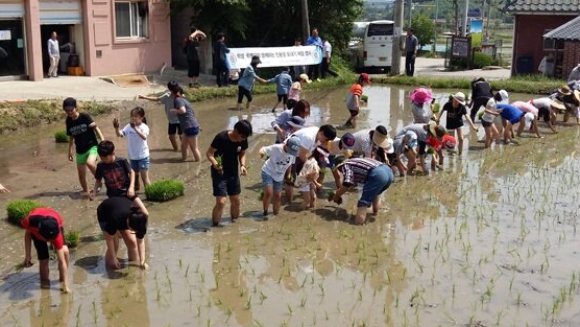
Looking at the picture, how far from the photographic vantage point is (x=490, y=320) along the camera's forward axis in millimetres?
6902

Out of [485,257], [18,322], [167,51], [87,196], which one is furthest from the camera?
[167,51]

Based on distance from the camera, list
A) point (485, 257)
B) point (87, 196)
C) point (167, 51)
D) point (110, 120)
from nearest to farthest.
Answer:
1. point (485, 257)
2. point (87, 196)
3. point (110, 120)
4. point (167, 51)

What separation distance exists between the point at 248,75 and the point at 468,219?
9.99 m

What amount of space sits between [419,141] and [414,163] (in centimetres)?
39

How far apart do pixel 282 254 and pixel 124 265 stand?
6.04 feet

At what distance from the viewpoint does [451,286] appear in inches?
304

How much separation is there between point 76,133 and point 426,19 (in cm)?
3989

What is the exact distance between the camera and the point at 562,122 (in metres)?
18.0

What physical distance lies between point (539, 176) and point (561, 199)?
150 centimetres

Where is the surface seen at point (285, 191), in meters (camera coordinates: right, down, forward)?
(-0.07, 0.43, 11.15)

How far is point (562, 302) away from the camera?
24.0 feet

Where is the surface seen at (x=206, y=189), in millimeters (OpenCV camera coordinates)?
(-1329, 413, 11593)

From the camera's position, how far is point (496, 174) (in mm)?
12783

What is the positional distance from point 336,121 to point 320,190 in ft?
21.9

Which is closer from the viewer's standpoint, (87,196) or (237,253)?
(237,253)

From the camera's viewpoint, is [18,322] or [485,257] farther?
[485,257]

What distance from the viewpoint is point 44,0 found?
2212cm

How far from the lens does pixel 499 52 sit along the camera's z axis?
3918 centimetres

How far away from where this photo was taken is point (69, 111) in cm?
1059

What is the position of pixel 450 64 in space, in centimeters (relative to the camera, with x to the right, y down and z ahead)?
(697, -431, 3188)

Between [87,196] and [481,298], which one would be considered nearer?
[481,298]

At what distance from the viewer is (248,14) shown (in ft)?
88.9
